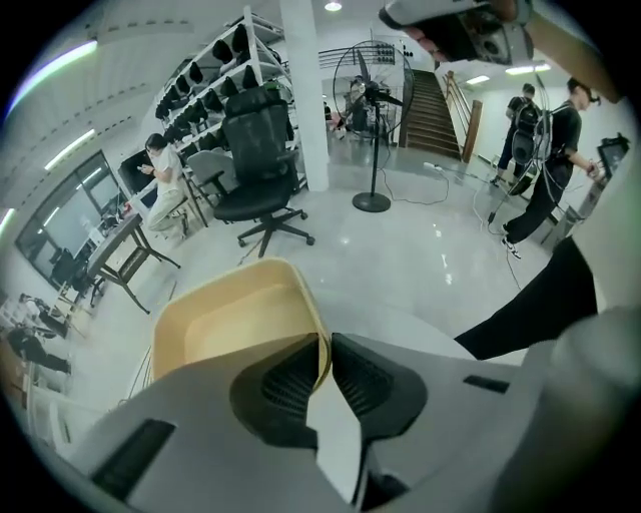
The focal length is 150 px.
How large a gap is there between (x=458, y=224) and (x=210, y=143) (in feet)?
9.601

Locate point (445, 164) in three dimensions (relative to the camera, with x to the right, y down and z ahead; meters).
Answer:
(1.857, -1.421, 1.732)

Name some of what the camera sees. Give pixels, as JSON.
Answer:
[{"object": "container", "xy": [226, 325]}]

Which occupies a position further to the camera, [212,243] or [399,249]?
[212,243]

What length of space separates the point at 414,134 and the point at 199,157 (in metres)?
3.692

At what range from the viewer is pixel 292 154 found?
2.339 ft

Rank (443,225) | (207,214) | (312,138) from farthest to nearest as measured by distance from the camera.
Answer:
(207,214) → (312,138) → (443,225)

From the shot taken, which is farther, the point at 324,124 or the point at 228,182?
the point at 324,124

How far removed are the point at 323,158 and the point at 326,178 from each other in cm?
26.3

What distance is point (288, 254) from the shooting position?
1.213m

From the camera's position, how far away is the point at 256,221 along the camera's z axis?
1575 mm

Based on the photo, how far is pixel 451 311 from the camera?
0.788 metres

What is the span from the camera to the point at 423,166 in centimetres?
159.9

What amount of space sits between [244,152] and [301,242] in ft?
2.888

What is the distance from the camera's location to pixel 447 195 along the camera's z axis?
55.26 inches

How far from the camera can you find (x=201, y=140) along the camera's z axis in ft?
4.192

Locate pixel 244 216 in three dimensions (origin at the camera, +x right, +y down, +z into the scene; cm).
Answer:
(-46.9, -24.2, 82.7)

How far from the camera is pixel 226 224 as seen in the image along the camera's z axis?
1.613 meters
